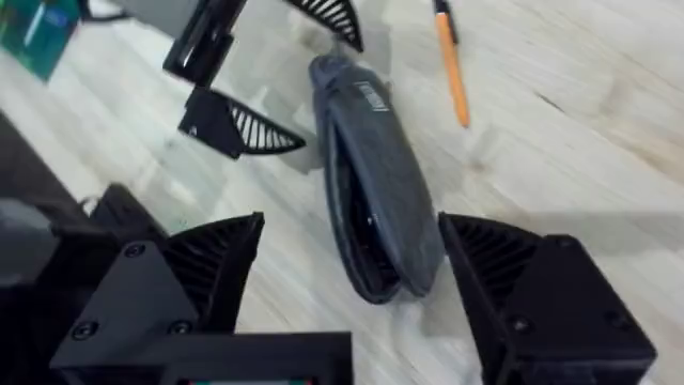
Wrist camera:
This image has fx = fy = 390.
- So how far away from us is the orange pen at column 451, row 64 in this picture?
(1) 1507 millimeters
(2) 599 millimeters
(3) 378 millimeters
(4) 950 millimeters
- 3
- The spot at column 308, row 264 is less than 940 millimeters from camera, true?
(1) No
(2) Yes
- 2
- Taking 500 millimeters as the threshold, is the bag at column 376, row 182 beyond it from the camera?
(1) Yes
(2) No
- 2
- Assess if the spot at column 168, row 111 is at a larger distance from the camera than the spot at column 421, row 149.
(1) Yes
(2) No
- 1
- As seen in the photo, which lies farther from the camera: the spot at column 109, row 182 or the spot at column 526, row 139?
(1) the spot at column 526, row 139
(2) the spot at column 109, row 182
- 2
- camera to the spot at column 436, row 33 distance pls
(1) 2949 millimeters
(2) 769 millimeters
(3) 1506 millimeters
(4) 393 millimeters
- 4
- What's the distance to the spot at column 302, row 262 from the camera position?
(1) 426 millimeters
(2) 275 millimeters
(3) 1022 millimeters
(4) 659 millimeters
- 1
